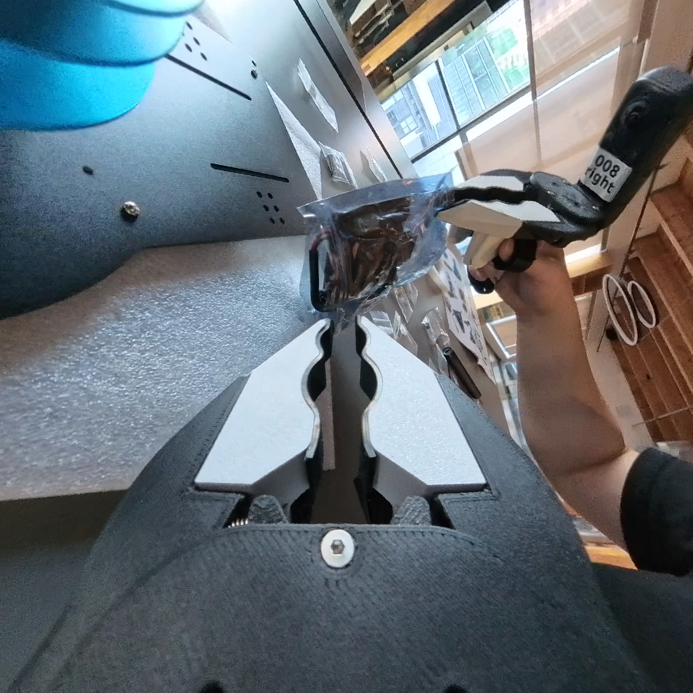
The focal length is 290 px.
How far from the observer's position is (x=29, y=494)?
73 mm

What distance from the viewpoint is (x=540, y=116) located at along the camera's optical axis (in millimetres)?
3250

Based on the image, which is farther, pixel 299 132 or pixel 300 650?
pixel 299 132

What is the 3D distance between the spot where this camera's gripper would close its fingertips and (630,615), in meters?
0.27

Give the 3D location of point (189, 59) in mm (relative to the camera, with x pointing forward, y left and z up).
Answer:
(154, 83, 152)

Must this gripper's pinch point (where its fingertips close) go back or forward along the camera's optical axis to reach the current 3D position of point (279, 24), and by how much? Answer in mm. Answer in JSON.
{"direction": "forward", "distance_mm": 134}

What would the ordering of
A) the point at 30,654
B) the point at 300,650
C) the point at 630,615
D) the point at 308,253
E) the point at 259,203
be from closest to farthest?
the point at 300,650 → the point at 30,654 → the point at 308,253 → the point at 259,203 → the point at 630,615

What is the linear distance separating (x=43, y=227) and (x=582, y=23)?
4.38 meters

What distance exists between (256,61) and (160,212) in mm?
205

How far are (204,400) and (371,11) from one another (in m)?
4.18

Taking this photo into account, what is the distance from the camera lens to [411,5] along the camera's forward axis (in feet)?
8.80

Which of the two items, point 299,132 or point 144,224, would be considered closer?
point 144,224

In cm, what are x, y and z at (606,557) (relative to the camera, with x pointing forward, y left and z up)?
(173.4, -155.3, -126.1)

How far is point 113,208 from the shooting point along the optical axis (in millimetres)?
102

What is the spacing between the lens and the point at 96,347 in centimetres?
9.3

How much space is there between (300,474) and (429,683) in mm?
42

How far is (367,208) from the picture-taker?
0.16 meters

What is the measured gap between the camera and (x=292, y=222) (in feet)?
0.63

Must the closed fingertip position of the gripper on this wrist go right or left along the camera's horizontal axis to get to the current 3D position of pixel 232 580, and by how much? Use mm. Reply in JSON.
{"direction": "left", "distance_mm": 18}

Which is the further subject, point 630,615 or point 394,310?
point 394,310

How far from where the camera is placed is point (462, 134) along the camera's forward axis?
140.12 inches

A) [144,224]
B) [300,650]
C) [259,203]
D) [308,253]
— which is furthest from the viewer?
[259,203]

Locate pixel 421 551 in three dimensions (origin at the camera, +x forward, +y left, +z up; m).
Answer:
(0.050, -0.013, -0.035)

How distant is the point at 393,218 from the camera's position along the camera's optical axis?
0.17 meters

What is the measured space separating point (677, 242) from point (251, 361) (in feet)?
19.72

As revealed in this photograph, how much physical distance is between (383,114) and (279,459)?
0.73 meters

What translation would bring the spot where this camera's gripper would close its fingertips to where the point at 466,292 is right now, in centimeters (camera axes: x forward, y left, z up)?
(67.7, -34.3, 13.9)
